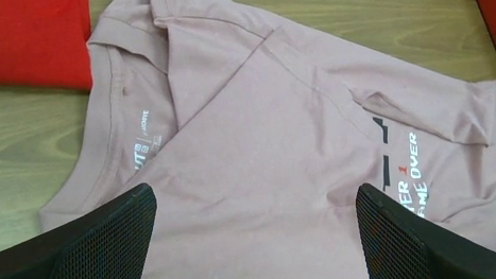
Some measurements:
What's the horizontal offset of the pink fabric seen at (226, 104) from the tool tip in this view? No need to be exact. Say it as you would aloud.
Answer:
Left by three centimetres
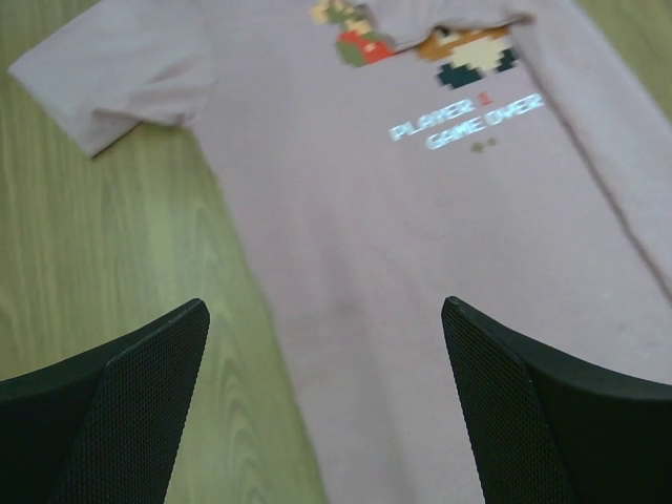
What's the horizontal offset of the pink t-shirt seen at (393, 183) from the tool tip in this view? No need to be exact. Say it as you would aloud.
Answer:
Right by five centimetres
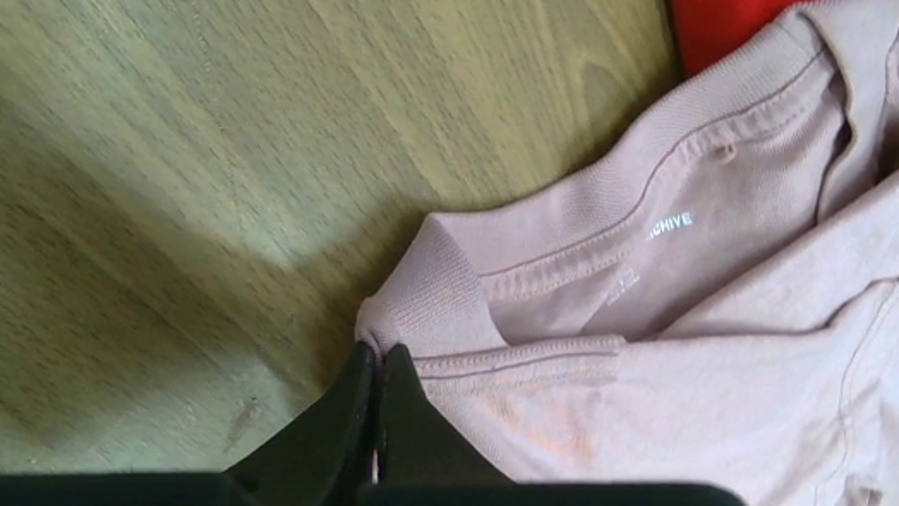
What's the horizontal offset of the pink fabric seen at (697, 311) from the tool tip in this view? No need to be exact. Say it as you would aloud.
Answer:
Right by ten centimetres
